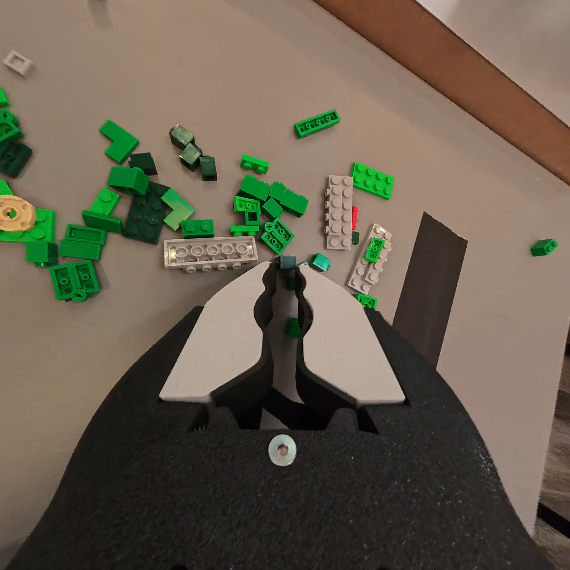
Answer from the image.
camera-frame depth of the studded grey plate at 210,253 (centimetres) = 13
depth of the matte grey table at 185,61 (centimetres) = 14
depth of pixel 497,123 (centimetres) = 20
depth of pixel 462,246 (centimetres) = 19
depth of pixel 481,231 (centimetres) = 20
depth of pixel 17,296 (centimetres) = 11
